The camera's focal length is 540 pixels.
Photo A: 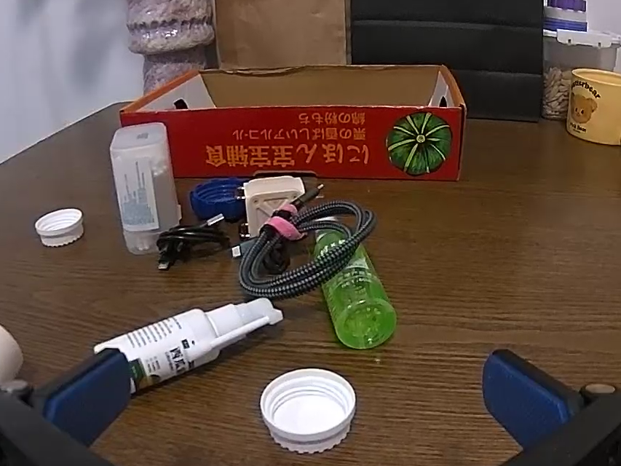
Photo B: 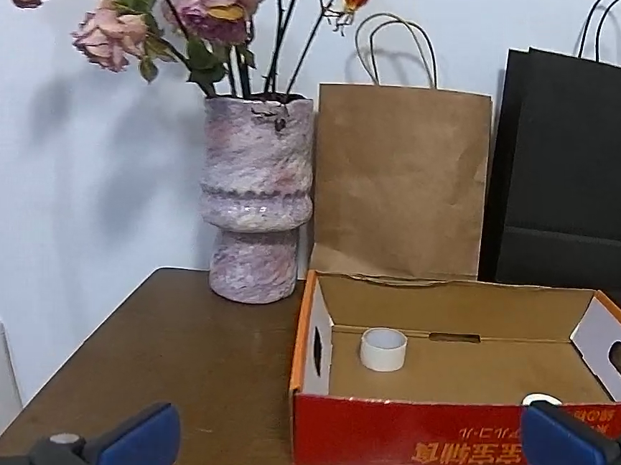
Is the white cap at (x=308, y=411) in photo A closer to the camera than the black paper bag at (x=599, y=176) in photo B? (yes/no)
Yes

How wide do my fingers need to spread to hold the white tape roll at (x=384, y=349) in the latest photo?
4.5 centimetres

